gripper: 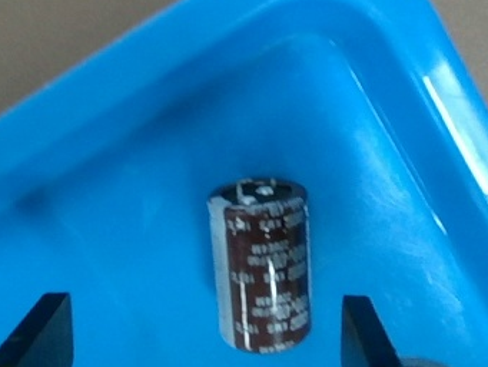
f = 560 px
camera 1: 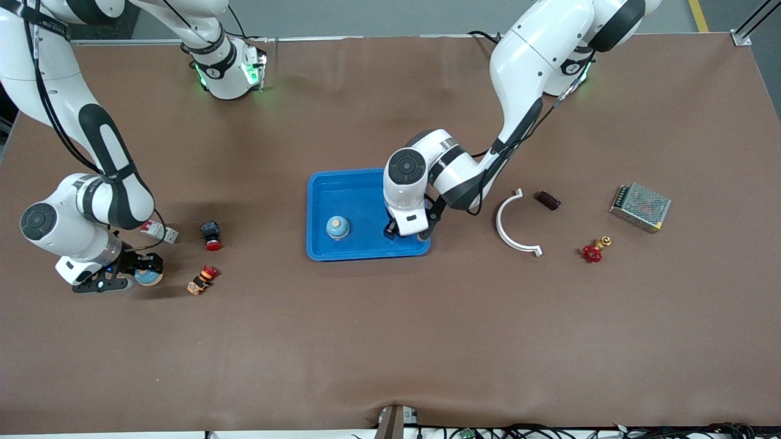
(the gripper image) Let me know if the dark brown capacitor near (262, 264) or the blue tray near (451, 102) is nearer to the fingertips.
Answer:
dark brown capacitor
